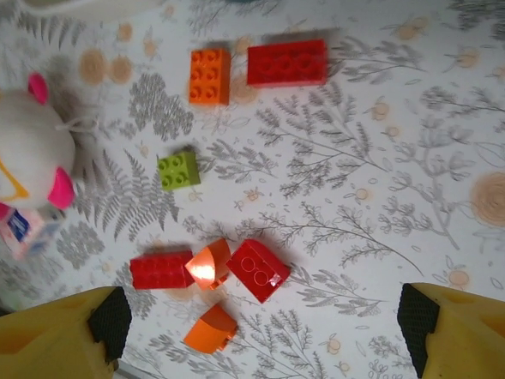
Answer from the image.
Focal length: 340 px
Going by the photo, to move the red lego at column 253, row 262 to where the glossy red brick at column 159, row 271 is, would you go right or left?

left

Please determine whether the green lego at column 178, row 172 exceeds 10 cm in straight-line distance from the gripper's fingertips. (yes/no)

Yes.

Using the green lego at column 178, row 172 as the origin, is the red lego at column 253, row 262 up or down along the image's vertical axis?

down

